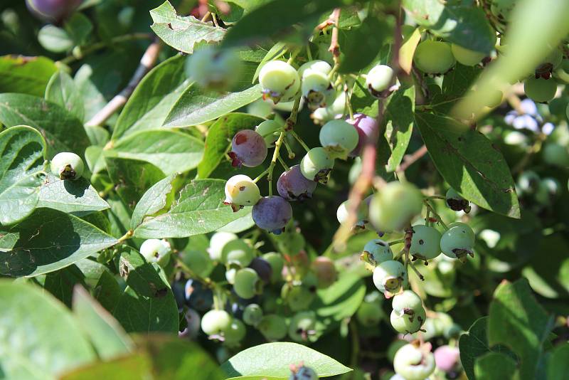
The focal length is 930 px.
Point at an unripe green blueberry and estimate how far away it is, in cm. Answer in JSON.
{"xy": [395, 206], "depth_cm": 19.5}
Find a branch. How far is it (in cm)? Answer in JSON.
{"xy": [368, 154], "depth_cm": 19.7}
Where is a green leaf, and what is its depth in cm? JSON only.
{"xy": [193, 212], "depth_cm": 31.1}
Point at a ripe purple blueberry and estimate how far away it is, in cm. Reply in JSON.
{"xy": [364, 132], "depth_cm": 27.5}
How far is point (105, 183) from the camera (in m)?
0.357
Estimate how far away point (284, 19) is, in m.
0.218
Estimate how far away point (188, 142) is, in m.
0.363
